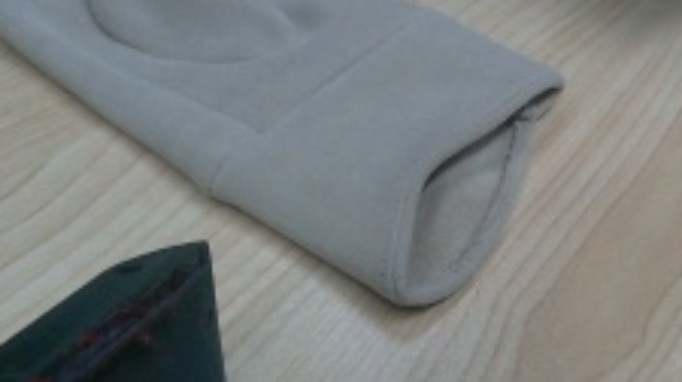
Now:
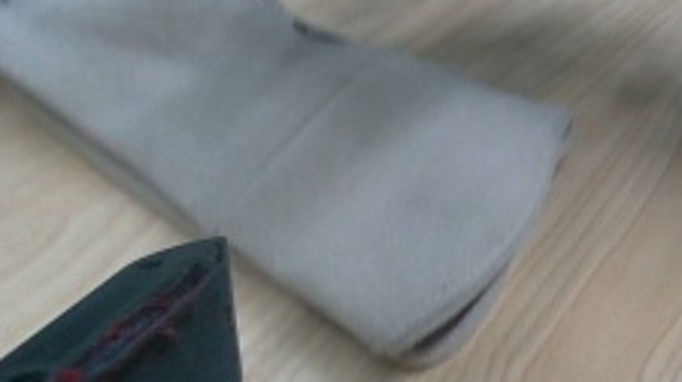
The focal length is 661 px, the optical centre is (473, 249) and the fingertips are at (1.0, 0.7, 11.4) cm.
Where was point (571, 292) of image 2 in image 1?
[576, 239]
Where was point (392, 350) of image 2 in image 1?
[392, 292]
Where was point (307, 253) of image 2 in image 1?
[303, 206]
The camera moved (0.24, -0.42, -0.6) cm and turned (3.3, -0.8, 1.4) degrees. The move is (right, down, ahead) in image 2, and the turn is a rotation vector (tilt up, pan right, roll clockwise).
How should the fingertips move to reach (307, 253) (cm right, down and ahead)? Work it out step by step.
Match in image 1: (303, 206)
Lens distortion: small
Corrected for the turn = (303, 206) rotated by (-3.3, 0.8, -1.4) degrees = (313, 248)
Parallax in x = 313 - 307 = 6 px, too small to triangulate
Estimated depth ≈ 15.8 cm
Right of the camera = (x - centre x) · depth / focal length = (307 - 473) · 15.8 / 661 = -4.0 cm
Down from the camera = (y - centre y) · depth / focal length = (253 - 249) · 15.8 / 661 = 0.1 cm
From the fingertips = (right, down, depth) - fingertips = (-4.0, 0.1, 15.8) - (1.0, 0.7, 11.4) = (-5.0, -0.6, 4.4) cm
Would closing now pinch that exact spot? no
